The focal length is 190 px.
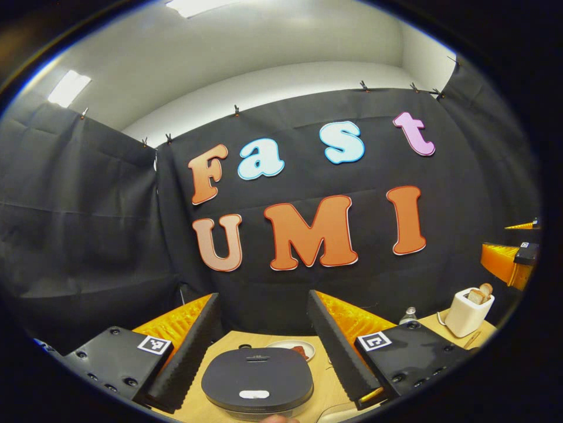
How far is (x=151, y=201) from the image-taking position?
967 mm

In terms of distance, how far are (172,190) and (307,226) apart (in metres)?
0.881

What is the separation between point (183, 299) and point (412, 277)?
1253 millimetres

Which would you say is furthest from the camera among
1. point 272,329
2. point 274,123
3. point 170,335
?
point 274,123

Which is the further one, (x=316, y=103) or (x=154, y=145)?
(x=154, y=145)

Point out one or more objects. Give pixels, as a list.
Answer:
- rice cooker [256,379]

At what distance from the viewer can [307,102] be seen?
85.2 cm

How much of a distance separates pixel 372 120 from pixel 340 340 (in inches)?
37.97

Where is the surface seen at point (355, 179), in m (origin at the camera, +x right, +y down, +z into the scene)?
(0.305, -0.148, 0.720)

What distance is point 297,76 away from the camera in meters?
1.092

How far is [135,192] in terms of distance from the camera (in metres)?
0.847

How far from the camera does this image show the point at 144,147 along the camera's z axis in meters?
0.988

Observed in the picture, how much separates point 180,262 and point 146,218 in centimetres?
37.2

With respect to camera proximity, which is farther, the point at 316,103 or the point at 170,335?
the point at 316,103

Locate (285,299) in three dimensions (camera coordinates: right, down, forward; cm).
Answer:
(3.0, 44.4, 75.0)

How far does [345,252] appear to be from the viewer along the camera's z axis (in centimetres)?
68.4

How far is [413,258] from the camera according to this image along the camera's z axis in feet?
1.952

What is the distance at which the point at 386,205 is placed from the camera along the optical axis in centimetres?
66.9
